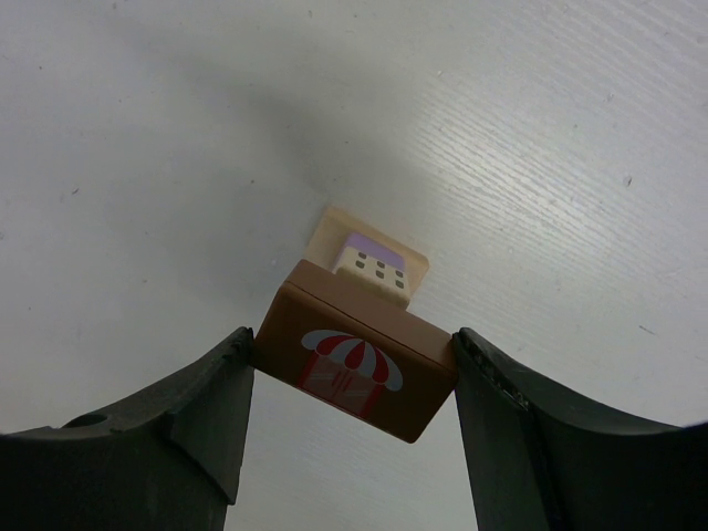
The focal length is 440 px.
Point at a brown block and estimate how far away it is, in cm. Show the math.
Location: (333, 340)
Edges: (270, 308), (448, 395)
Apparent size = √((448 − 270)² + (395 − 308)²) = 198 px
Actual size ≈ 5.9 cm
Distance from the camera = focal length × actual size / apparent size = 440 × 5.9 / 198 = 13.1 cm
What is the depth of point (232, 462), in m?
0.113
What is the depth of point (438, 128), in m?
0.210
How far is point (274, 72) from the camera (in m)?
0.207
